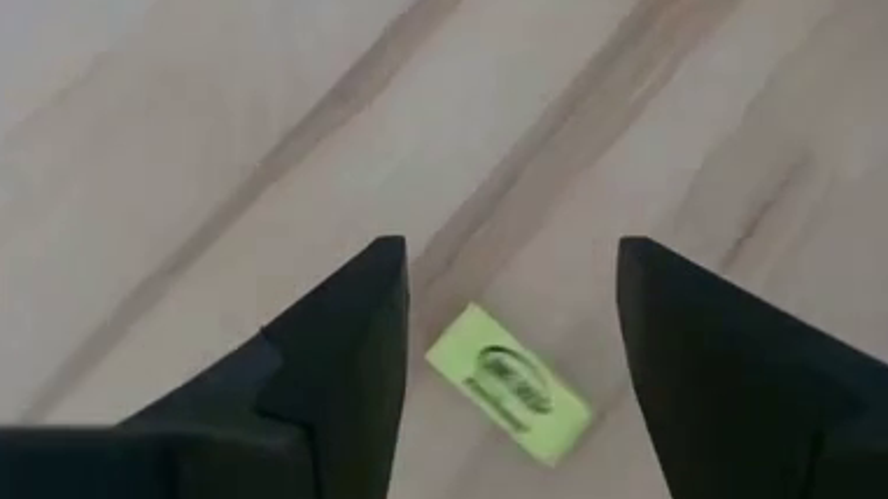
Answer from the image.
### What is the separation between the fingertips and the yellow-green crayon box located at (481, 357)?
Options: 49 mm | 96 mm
96 mm

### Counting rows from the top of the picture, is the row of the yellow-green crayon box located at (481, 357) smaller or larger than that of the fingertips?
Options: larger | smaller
larger

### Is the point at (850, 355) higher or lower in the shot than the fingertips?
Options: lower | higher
lower

